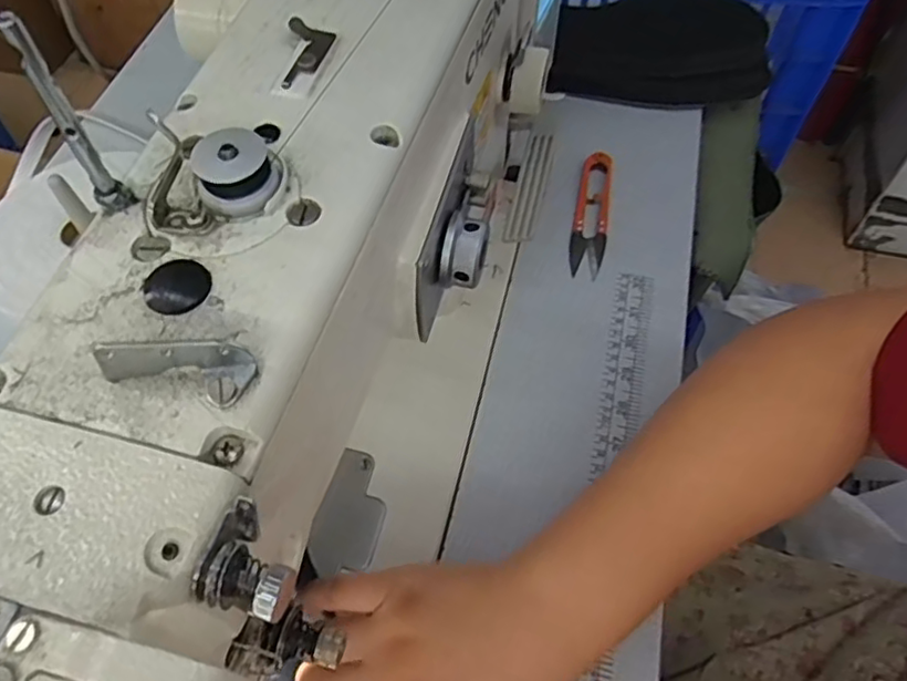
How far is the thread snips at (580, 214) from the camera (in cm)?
51.9
